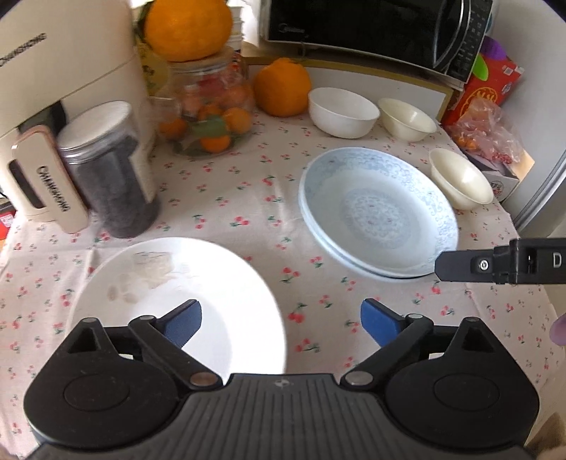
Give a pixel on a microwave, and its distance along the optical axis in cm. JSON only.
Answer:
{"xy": [371, 28], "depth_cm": 30.6}

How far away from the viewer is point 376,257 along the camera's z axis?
242 mm

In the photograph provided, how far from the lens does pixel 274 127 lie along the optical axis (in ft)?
1.163

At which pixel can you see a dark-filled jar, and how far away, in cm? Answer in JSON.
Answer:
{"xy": [109, 169], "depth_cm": 17.1}

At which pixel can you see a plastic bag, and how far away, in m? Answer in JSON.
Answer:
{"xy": [484, 131], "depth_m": 0.526}

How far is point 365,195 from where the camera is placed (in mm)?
282

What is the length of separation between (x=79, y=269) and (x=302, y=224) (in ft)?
0.762

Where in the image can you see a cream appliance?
[52,105]

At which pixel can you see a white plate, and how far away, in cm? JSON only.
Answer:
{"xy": [221, 300], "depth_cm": 19.8}

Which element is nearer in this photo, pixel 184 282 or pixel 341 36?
pixel 184 282

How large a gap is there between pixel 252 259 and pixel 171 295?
0.077 metres

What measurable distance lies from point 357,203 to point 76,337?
270mm

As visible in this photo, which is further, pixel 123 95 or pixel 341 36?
pixel 341 36

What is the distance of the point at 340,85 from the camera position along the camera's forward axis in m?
0.430

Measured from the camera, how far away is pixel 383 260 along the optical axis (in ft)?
0.785

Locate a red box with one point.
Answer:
(487, 85)

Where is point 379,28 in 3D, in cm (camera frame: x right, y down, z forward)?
(16.3, -35.1, 30.6)

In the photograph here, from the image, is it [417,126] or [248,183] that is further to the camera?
[417,126]

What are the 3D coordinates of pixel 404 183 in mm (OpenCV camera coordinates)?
(151, -70, 290)

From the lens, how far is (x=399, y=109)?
40.5cm

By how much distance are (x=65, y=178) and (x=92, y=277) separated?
8.6 centimetres

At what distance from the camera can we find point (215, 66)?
0.233 metres

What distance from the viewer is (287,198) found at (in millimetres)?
276
